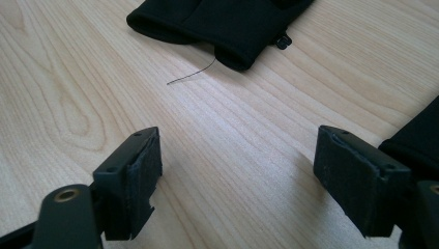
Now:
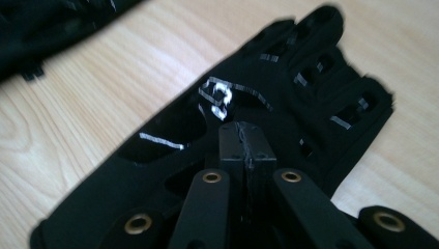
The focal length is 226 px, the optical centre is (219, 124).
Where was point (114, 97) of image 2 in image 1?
[195, 97]
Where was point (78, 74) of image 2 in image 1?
[154, 70]
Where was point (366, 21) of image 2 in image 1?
out of view
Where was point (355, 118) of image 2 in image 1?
out of view
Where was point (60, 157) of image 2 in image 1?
hidden
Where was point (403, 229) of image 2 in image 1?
on the gripper
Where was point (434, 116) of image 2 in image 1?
out of view
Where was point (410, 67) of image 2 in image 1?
out of view
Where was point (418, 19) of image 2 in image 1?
out of view
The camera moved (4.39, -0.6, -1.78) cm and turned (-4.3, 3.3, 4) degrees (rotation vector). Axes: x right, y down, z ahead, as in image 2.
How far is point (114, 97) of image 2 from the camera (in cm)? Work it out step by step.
In image 1: (195, 97)
Lens distortion: small
With the camera's turn undone = (195, 97) rotated by (4.3, -3.3, -4) degrees = (179, 82)
Disparity in x = 179 - 114 = 65 px
Pixels from centre = 179 - 219 = -40 px
Depth = (focal length * move right - pixels from centre * move ahead) / disparity = (226 * 4.39 - (-40) * (-1.78)) / 65 = (992.14 - 71.2) / 65 = 920.94 / 65 = 14.2 cm
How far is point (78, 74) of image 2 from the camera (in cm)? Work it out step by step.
In image 1: (154, 70)
Lens distortion: small
With the camera's turn undone = (154, 70) rotated by (4.3, -3.3, -4) degrees = (134, 56)
Disparity in x = 134 - 78 = 56 px
Pixels from centre = 134 - 219 = -85 px
Depth = (focal length * move right - pixels from centre * move ahead) / disparity = (226 * 4.39 - (-85) * (-1.78)) / 56 = (992.14 - 151.3) / 56 = 840.84 / 56 = 15.0 cm
